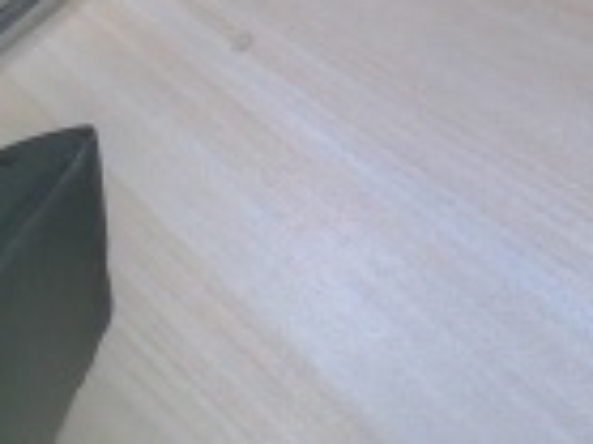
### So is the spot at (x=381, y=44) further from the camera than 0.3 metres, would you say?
no

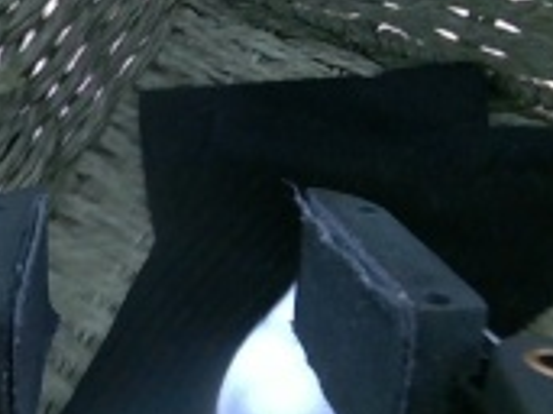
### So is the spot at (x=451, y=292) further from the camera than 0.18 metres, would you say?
no

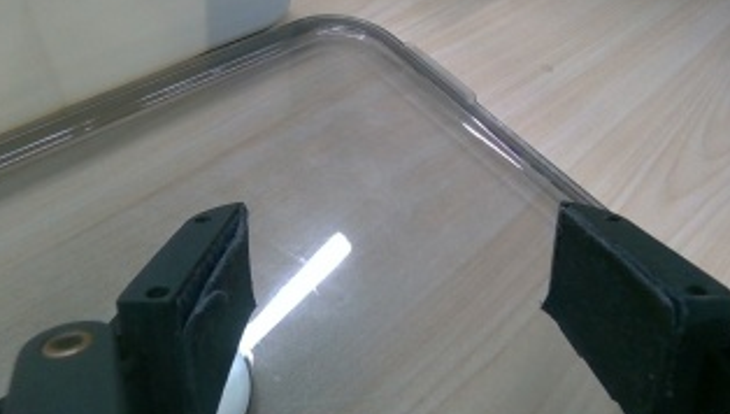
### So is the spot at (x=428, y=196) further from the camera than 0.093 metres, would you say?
yes

